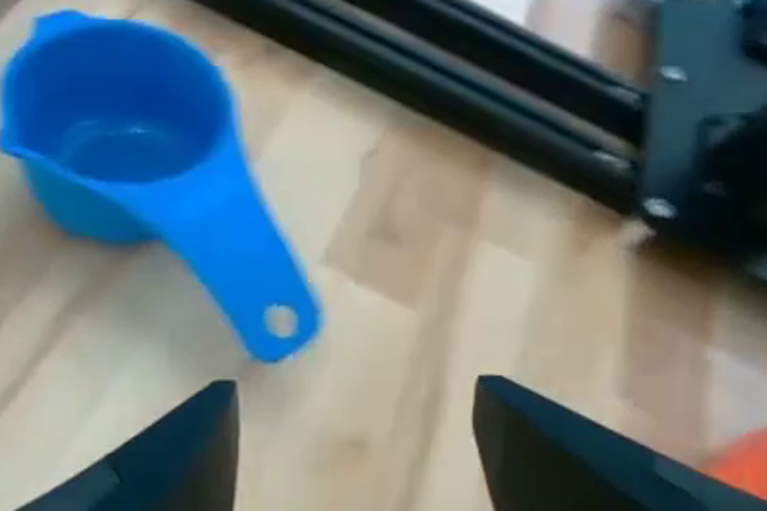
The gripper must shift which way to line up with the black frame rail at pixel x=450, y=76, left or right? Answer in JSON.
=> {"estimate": "right"}
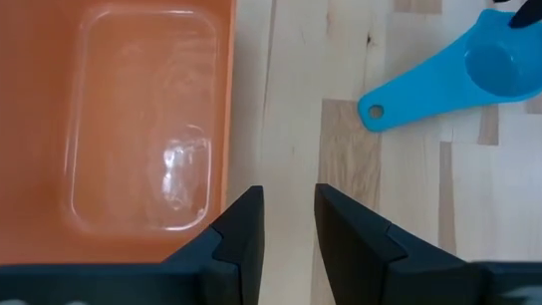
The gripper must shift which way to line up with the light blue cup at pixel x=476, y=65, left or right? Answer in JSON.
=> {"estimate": "right"}
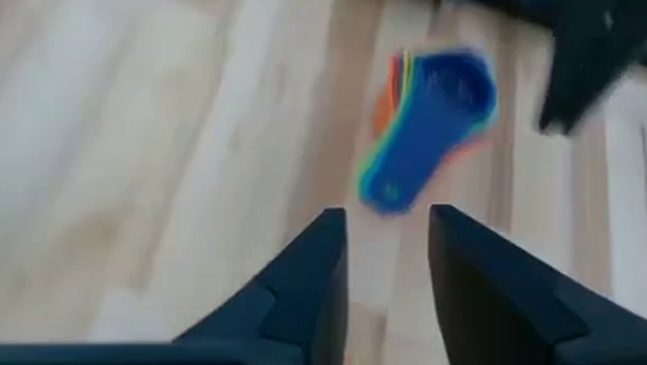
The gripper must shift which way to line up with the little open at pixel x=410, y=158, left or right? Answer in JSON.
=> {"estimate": "right"}
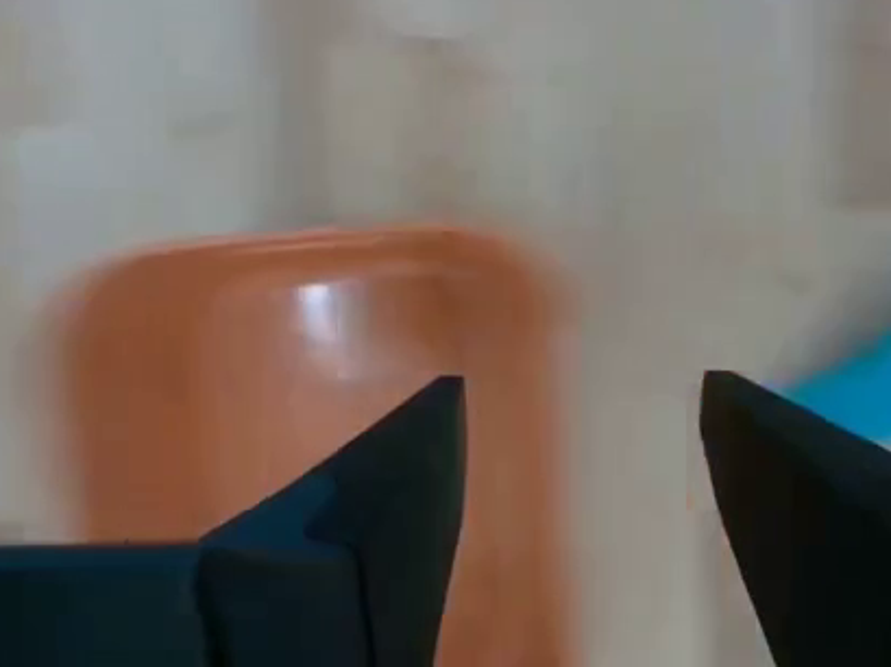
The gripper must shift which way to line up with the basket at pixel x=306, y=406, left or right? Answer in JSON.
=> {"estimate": "left"}
